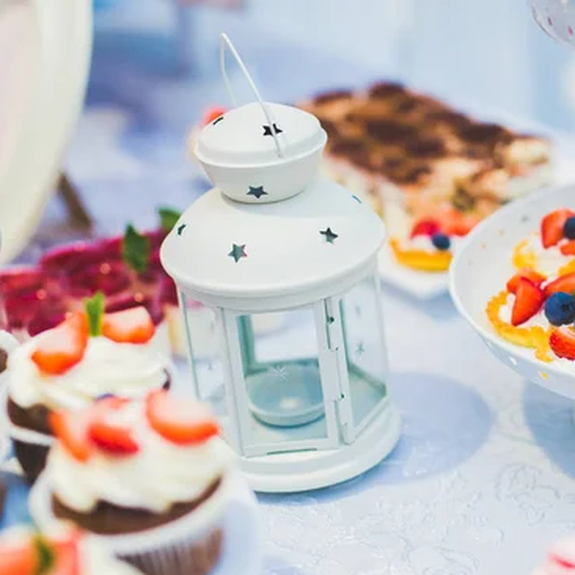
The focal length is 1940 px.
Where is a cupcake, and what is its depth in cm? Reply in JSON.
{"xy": [142, 483], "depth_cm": 75.5}
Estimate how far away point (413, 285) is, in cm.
110.0
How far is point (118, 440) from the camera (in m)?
0.749
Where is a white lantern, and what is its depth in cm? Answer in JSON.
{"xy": [285, 302], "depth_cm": 86.8}
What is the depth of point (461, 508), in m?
0.907
